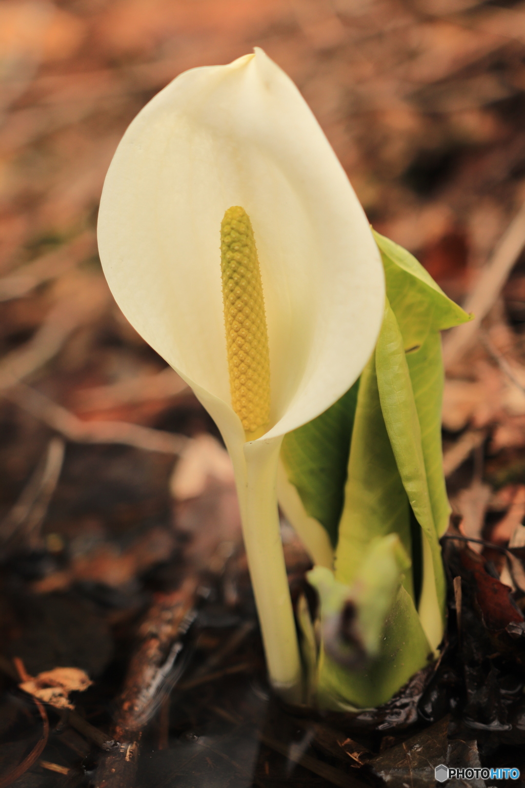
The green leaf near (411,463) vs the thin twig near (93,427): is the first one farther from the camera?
no
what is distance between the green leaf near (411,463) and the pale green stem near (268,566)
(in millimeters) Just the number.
69
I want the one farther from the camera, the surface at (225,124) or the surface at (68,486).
surface at (68,486)
